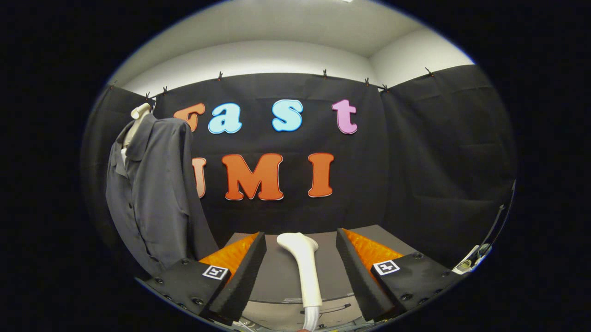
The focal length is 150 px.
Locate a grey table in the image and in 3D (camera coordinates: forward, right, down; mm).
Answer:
(281, 277), at (241, -38, 253)

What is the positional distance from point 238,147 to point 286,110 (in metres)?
0.420

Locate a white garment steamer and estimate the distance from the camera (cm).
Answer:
(305,263), 27.2 cm

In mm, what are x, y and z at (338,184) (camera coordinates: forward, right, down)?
(1018, 267, 96)

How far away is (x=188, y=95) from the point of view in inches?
32.06

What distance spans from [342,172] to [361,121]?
50.1cm

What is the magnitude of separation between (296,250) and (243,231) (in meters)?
0.751

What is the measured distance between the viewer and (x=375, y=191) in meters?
1.065

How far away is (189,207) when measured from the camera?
0.847ft

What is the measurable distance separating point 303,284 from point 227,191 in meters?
0.822

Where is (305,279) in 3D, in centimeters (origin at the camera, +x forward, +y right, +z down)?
(22.4, 1.3, 24.3)

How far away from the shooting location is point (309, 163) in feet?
3.203

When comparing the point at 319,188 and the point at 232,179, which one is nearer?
the point at 232,179

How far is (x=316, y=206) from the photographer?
99.8 cm

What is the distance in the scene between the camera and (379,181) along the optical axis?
3.508 feet

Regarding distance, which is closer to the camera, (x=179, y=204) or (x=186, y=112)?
(x=179, y=204)

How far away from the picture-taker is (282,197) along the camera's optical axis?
0.951 m

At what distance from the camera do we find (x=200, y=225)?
11.64 inches

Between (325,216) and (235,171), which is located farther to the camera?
(325,216)
